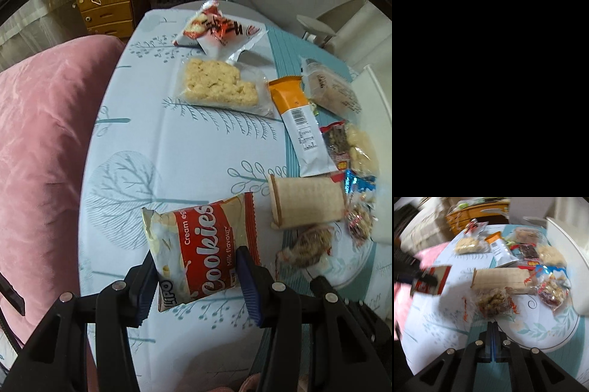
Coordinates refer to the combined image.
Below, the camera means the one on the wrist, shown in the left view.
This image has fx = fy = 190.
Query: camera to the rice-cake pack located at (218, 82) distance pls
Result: roughly 6.8 in
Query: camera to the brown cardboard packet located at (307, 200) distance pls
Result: roughly 7.1 in
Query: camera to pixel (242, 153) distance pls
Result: roughly 7.7 in
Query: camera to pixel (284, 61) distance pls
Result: roughly 8.8 in
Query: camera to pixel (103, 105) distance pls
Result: roughly 7.4 in
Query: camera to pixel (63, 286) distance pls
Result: roughly 12.9 in
